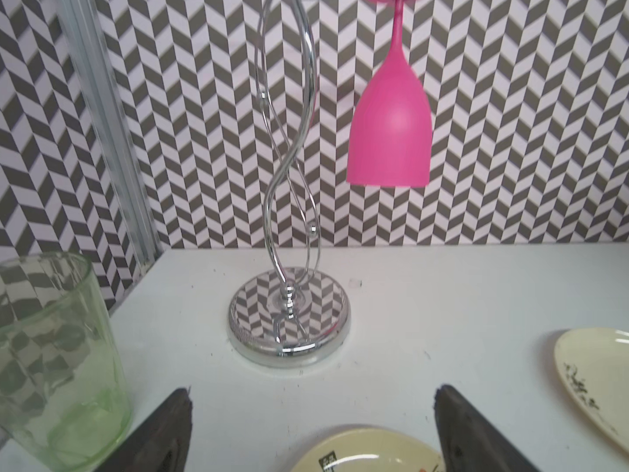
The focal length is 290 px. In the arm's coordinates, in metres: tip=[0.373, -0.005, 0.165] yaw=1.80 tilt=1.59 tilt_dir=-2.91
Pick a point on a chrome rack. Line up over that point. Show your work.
Chrome rack: at (289, 310)
Going straight down, the gripper lands: below the picture
Offset right in the picture ≈ -0.015 m
Offset up in the picture ≈ 0.214 m
Picture right, in the arm's axes = (cos(yaw), sin(yaw)) = (cos(1.80), sin(1.80)) = (-0.227, 0.974)
Picture up, in the arm's axes = (-sin(yaw), cos(yaw)) = (-0.974, -0.227)
Move = offset right · picture right + offset up · picture up = -0.015 · (-0.227, 0.974) + 0.214 · (-0.974, -0.227) = (-0.205, -0.063) m
Target = tip + move = (0.373, -0.005) + (-0.205, -0.063) = (0.168, -0.068) m
Distance to move = √((-0.205)² + (-0.063)²) = 0.214 m
Lined up already (within 0.02 m)? 0.214 ≥ 0.02, so no
